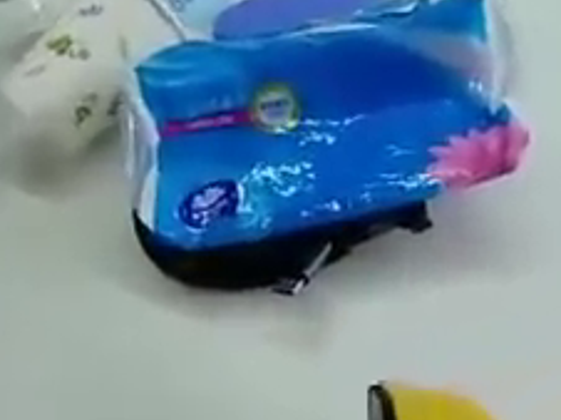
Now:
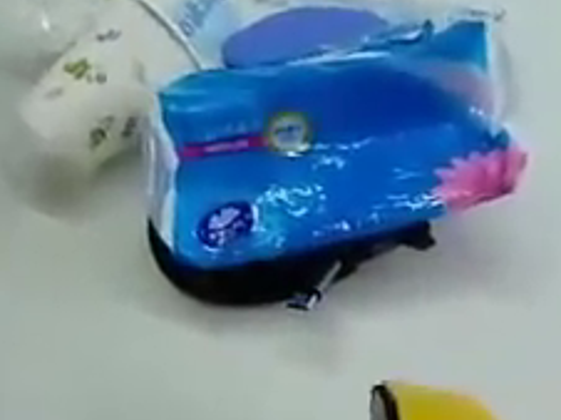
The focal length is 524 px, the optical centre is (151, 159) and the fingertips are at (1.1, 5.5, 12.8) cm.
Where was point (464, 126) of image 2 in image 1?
[462, 101]
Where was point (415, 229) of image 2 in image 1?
[410, 210]
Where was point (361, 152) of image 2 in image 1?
[352, 129]
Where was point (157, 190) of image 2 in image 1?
[138, 168]
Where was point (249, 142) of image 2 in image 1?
[234, 118]
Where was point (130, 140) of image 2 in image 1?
[115, 117]
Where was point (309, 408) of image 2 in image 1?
[300, 395]
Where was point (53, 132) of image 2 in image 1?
[35, 110]
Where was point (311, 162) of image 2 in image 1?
[299, 139]
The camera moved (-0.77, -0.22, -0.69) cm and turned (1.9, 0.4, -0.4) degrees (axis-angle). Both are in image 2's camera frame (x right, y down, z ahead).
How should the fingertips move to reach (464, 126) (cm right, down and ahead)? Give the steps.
Match in image 1: (462, 101)
Lens distortion: too large to triangulate
Estimated depth ~ 16.7 cm
Right of the camera ~ 11.4 cm
Down from the camera ~ -1.2 cm
Offset = (right, down, depth) - fingertips = (11.4, -1.2, 16.7) - (1.1, 5.5, 12.8) = (10.3, -6.7, 3.9) cm
Between the fingers? no
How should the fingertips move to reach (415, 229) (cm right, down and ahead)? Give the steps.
Match in image 1: (410, 210)
Lens distortion: too large to triangulate
Estimated depth ~ 16.4 cm
Right of the camera ~ 9.1 cm
Down from the camera ~ 2.4 cm
Offset = (right, down, depth) - fingertips = (9.1, 2.4, 16.4) - (1.1, 5.5, 12.8) = (8.0, -3.1, 3.6) cm
Between the fingers? no
